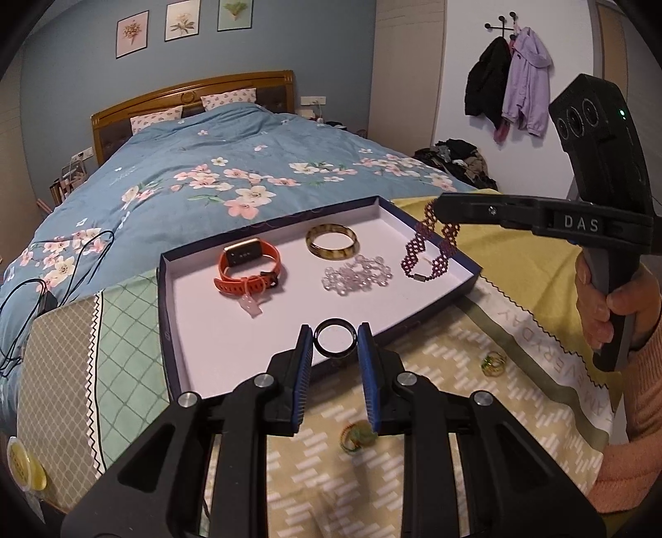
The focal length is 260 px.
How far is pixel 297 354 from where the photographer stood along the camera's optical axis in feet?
0.32

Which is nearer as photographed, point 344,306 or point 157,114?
point 344,306

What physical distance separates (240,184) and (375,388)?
0.62 meters

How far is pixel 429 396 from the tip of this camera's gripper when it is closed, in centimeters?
6.9

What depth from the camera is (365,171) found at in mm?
795

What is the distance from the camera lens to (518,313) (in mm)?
229

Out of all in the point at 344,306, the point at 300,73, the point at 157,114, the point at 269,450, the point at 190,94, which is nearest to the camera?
the point at 269,450

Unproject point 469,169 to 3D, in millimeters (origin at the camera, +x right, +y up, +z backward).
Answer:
(899, 641, -1430)

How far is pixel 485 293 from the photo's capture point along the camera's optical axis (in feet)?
0.83

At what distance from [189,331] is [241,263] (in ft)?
0.32

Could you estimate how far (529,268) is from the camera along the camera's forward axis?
11.50 inches

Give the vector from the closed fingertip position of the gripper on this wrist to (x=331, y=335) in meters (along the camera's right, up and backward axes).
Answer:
(-0.001, -0.002, -0.004)

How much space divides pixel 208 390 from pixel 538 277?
40.9 cm

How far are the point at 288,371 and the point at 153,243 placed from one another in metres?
0.44

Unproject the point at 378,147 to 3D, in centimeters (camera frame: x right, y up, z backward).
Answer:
(20.7, 55.1, -107.4)

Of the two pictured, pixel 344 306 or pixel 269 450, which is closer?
pixel 269 450

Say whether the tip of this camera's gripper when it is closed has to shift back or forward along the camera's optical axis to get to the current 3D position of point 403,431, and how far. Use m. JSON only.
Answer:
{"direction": "back", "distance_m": 0.065}

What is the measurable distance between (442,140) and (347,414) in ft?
6.96

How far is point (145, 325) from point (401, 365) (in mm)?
238

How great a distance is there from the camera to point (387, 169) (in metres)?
0.82

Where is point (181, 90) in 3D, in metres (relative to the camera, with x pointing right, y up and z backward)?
(-1.213, 1.405, -1.392)

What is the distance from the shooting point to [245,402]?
0.07 metres

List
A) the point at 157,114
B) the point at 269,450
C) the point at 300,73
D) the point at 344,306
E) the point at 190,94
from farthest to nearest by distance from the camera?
1. the point at 300,73
2. the point at 190,94
3. the point at 157,114
4. the point at 344,306
5. the point at 269,450

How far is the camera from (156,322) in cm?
20.2

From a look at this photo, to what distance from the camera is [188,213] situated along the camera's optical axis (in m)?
0.45

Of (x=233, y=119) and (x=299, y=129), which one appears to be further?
(x=233, y=119)

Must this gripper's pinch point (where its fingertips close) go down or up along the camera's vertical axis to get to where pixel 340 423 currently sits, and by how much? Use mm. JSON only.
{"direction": "down", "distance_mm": 74}
